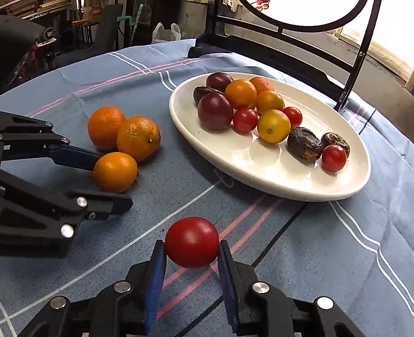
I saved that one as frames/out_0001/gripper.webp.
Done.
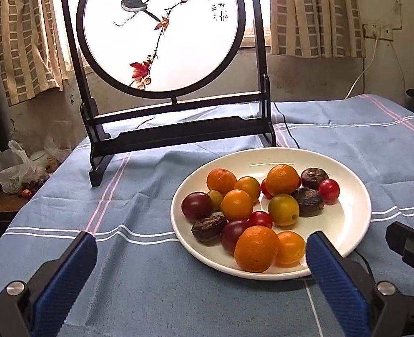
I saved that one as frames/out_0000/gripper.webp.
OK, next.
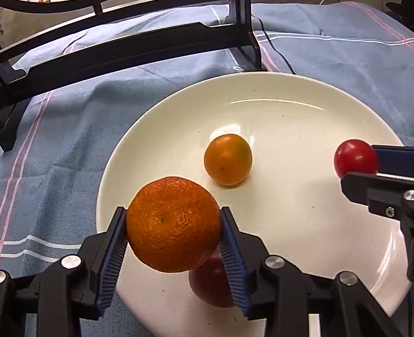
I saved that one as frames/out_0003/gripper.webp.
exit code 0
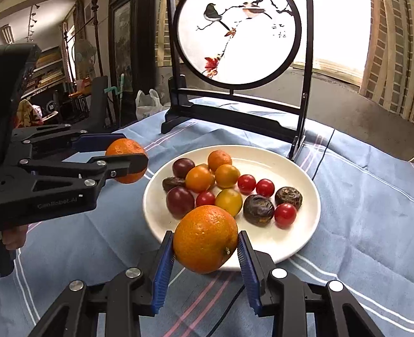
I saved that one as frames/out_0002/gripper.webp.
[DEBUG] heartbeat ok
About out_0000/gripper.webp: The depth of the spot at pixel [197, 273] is 0.26 m.
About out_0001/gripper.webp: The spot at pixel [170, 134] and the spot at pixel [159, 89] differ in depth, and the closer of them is the spot at pixel [170, 134].
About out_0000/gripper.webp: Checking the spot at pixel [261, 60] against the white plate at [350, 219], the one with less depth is the white plate at [350, 219].
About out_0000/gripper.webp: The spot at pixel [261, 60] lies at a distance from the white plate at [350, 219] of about 0.31 m.
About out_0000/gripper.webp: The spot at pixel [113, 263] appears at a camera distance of 0.27 m.
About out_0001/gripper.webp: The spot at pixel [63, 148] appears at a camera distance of 0.14 m.
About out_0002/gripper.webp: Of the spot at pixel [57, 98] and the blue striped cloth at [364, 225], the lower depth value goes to the blue striped cloth at [364, 225].
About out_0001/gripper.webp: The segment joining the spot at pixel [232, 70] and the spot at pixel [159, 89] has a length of 0.16 m.
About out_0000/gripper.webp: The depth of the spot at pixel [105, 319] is 0.21 m.
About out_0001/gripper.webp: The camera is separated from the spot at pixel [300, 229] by 0.17 m.
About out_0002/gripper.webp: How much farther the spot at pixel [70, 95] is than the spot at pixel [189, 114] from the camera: 1.96 m.
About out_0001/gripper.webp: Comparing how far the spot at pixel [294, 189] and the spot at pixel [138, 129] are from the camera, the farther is the spot at pixel [138, 129].
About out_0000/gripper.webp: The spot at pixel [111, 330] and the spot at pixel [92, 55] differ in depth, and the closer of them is the spot at pixel [111, 330].
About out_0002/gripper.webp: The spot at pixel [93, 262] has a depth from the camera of 0.21 m.
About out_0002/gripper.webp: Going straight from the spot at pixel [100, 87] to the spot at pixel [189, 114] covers 1.71 m.
